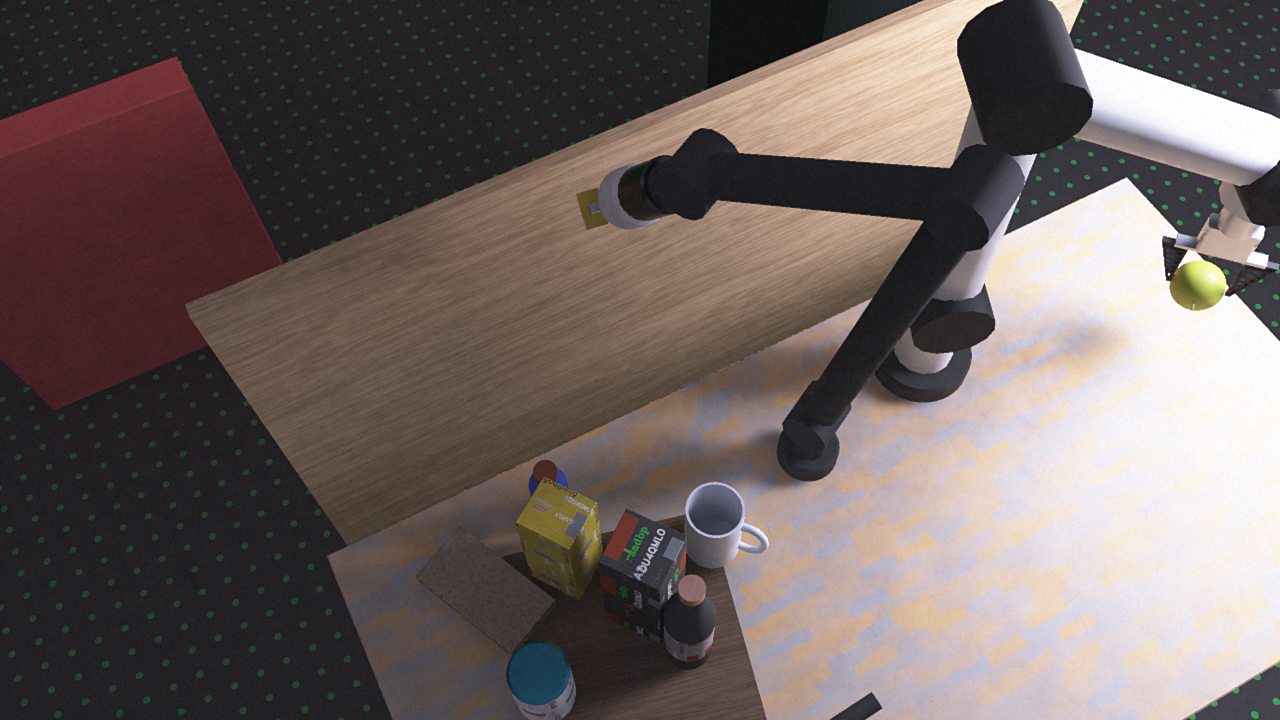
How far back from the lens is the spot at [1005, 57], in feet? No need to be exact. 4
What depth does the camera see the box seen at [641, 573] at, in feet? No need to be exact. 4
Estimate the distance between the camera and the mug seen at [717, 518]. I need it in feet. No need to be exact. 5
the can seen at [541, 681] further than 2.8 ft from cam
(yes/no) yes
